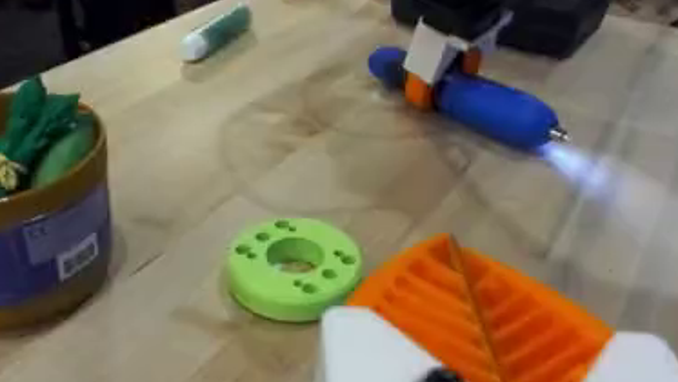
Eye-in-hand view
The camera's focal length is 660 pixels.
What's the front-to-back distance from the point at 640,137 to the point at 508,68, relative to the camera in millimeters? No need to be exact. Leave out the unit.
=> 128
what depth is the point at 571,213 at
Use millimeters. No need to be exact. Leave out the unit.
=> 520
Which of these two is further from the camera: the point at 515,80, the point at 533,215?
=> point at 515,80
